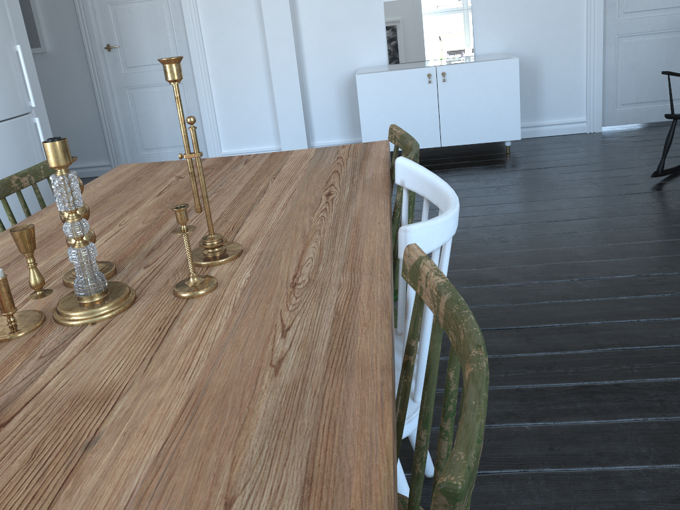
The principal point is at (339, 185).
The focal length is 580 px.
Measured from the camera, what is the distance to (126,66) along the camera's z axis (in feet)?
16.9

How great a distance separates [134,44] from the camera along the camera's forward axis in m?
5.07

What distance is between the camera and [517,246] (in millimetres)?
2837

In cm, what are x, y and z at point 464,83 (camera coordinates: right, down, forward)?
(93, -76, 435)

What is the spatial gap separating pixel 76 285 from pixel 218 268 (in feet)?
0.84

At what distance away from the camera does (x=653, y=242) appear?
8.89ft

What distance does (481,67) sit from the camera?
431 cm

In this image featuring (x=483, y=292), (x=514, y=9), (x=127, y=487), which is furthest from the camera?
(x=514, y=9)

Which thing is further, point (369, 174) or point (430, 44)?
point (430, 44)

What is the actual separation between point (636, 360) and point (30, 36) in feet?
17.0

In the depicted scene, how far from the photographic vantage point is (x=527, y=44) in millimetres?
4771

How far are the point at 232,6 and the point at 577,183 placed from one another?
306 centimetres

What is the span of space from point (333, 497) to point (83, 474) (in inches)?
11.2

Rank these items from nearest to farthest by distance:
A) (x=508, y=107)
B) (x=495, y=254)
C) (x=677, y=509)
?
(x=677, y=509), (x=495, y=254), (x=508, y=107)

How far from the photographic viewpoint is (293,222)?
1362 mm

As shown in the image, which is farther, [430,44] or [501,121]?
[430,44]

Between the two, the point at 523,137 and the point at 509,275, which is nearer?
the point at 509,275

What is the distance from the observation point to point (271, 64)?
478 cm

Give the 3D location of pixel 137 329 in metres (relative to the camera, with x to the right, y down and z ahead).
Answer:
(-0.33, 0.23, 0.95)

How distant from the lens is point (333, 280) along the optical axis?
40.6 inches

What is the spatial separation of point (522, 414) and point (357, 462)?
1.26 meters

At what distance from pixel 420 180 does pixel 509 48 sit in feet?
12.8

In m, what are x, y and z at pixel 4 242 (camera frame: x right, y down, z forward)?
(-0.83, 0.14, 1.45)
